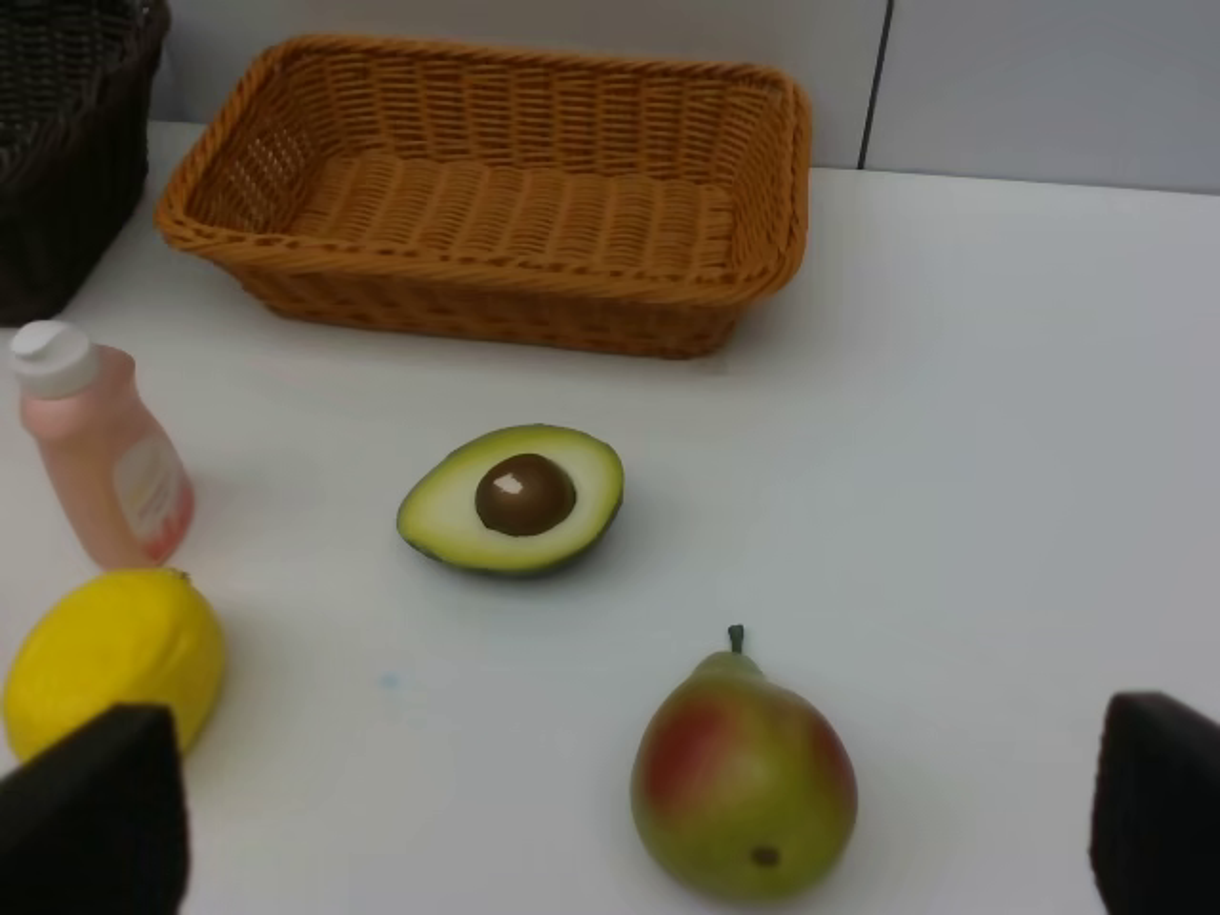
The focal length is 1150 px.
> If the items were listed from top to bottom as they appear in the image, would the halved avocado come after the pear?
no
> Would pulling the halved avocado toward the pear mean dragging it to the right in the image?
yes
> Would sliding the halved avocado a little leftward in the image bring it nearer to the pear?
no
